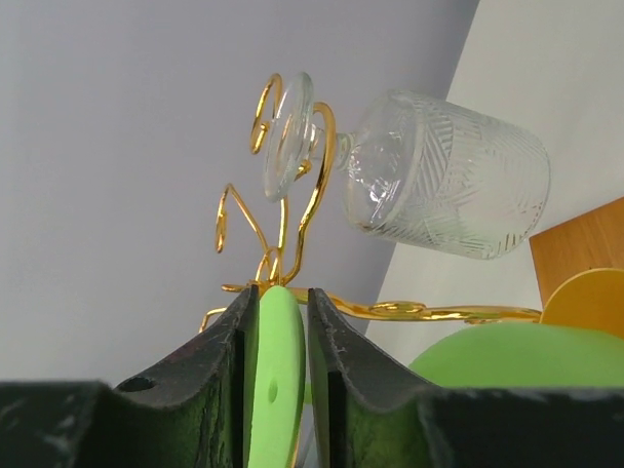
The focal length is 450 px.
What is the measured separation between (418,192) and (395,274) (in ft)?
1.830

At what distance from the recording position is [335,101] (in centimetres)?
68.3

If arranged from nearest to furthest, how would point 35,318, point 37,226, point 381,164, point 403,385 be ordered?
point 403,385 < point 381,164 < point 37,226 < point 35,318

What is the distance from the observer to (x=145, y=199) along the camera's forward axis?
0.661m

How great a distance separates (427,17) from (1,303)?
785mm

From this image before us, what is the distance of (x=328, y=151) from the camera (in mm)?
169

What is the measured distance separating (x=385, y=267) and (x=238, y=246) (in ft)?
0.911

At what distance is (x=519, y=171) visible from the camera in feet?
0.647

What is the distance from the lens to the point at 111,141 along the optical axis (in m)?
0.616

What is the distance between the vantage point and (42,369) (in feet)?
2.376

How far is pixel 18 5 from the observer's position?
526 mm

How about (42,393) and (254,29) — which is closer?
(42,393)

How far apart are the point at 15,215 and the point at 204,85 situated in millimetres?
330

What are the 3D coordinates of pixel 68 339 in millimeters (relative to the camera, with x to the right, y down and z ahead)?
(-404, 174, 716)

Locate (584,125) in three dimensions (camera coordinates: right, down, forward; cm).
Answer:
(26.8, -10.7, 44.3)

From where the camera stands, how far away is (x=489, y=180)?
193mm

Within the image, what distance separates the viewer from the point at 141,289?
71.7 cm

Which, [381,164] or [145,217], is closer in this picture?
[381,164]

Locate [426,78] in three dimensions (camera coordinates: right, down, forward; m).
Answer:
(0.181, -0.247, 0.708)

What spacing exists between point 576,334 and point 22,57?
657 mm

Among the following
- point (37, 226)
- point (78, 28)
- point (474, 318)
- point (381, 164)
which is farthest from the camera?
point (37, 226)

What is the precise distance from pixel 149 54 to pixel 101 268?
1.085 ft
